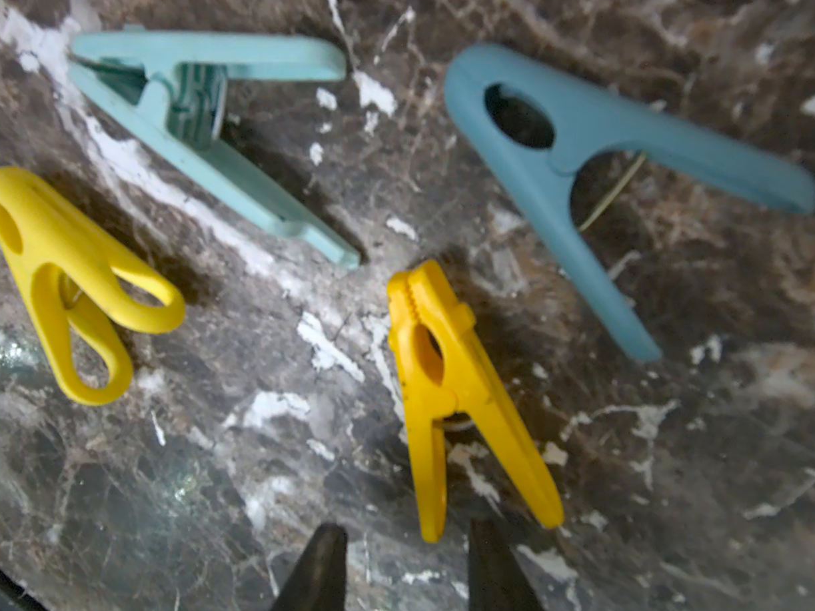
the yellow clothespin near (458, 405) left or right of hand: right
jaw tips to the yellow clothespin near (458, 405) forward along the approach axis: 0.7cm
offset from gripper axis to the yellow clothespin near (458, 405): 1.0cm right / 3.0cm up
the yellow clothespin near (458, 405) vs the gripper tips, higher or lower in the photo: higher
